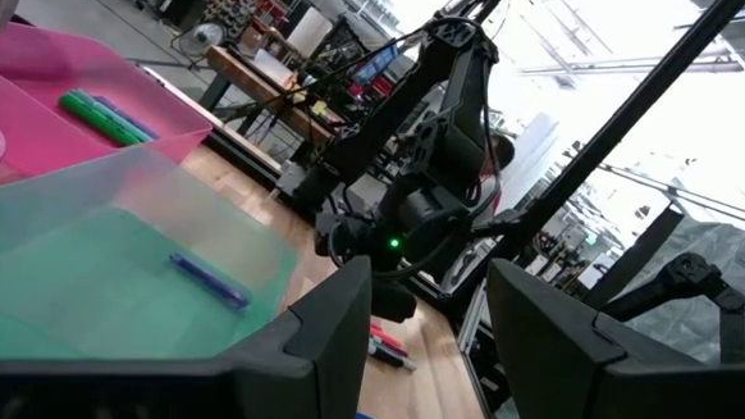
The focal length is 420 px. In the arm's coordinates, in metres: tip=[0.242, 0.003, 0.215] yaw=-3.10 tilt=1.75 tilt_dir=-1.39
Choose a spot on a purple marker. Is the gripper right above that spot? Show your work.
Purple marker: pixel (215, 286)
Going straight down, the gripper lands: below the image
Offset right in the image: about -0.093 m
Offset up in the image: about 0.289 m
Image right, in the arm's axes = (cos(yaw), sin(yaw)) = (cos(-3.10), sin(-3.10)) = (-0.999, -0.042)
Image up, in the arm's axes = (-sin(yaw), cos(yaw)) = (0.042, -0.999)
Move = offset right * image right + offset up * image up = -0.093 * (-0.999, -0.042) + 0.289 * (0.042, -0.999) = (0.105, -0.285) m
Target = tip + move = (0.242, 0.003) + (0.105, -0.285) = (0.347, -0.282) m
Length of the move = sqrt(0.105^2 + (-0.285)^2) = 0.304 m
Lined up (within 0.02 m)? 0.304 >= 0.02, so no
